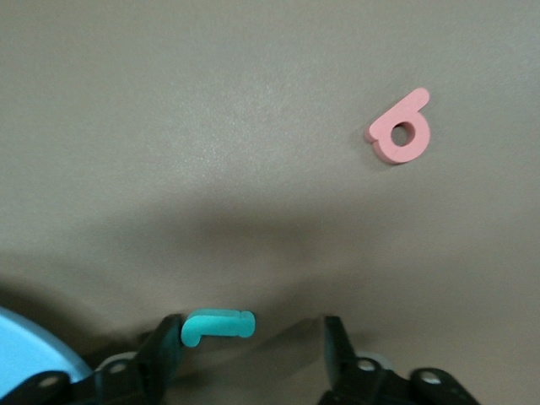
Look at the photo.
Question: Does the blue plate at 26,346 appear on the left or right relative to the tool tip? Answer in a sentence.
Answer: The blue plate at 26,346 is positioned to the gripper's left.

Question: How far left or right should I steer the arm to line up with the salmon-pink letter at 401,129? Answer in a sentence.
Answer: The TCP must translate sideways to align with the salmon-pink letter at 401,129, by 7.0 centimeters to the right.

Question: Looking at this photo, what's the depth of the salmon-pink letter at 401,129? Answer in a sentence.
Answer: The distance between the camera and the salmon-pink letter at 401,129 comes out to 15.2 centimeters.

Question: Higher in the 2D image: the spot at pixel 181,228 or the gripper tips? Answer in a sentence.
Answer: The spot at pixel 181,228 is higher in the 2D image.

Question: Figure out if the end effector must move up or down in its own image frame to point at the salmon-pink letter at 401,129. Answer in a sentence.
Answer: In my own camera frame, to point at the salmon-pink letter at 401,129 I have to go up.

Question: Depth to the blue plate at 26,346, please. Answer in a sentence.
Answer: The blue plate at 26,346 appears at a camera distance of 13.2 centimeters.

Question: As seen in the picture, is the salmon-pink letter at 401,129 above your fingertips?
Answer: Yes.

